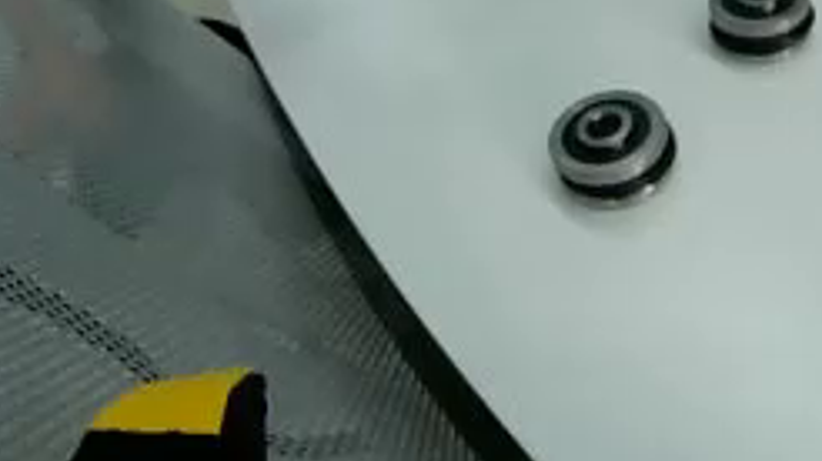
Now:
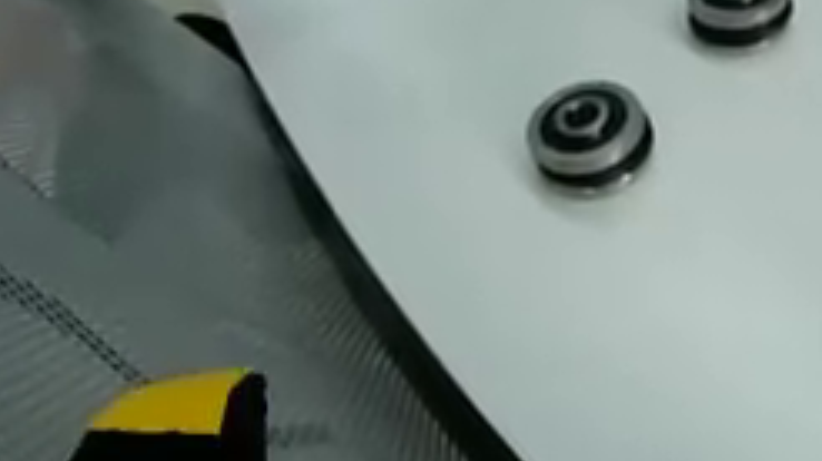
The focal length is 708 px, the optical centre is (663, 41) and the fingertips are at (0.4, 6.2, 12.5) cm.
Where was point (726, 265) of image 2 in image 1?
[750, 279]
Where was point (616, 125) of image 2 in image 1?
[639, 135]
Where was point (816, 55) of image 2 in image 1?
out of view
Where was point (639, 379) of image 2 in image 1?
[662, 392]
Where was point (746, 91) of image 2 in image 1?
[768, 100]
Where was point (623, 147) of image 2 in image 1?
[647, 158]
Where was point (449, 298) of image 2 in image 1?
[468, 308]
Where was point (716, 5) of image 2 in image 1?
[738, 13]
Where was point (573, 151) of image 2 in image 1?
[595, 162]
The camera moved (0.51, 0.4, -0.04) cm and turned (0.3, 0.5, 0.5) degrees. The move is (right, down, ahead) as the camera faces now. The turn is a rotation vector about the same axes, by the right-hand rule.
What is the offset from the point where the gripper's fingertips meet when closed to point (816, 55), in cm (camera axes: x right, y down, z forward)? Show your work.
Same point in image 1: out of view, so can't triangulate
Depth ≈ 27.9 cm
Right of the camera = (x - centre x) · depth / focal length = (816 - 663) · 27.9 / 708 = 6.0 cm
Down from the camera = (y - centre y) · depth / focal length = (55 - 41) · 27.9 / 708 = 0.6 cm
Offset = (right, down, depth) - fingertips = (6.0, 0.6, 27.9) - (0.4, 6.2, 12.5) = (5.6, -5.6, 15.4) cm
Is that point where the fingertips would close? no
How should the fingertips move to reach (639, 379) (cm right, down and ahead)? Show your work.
Same point in image 1: (662, 392)
Lens distortion: significant, but it mostly cancels in the depth
With the camera's turn undone = (662, 392) rotated by (-0.3, -0.5, -0.5) degrees = (659, 397)
Parallax in x = 659 - 639 = 20 px
Pixels from centre = 659 - 663 = -4 px
Depth = (focal length · move right - pixels from centre · move ahead) / parallax = (708 · 0.51 - (-4) · (-0.04)) / 20 = (361.08 - 0.16) / 20 = 360.92 / 20 = 18.0 cm
Right of the camera ≈ -0.7 cm
Down from the camera ≈ 9.3 cm
Offset = (right, down, depth) - fingertips = (-0.7, 9.3, 18.0) - (0.4, 6.2, 12.5) = (-1.1, 3.1, 5.5) cm
Is that point where the fingertips would close? no
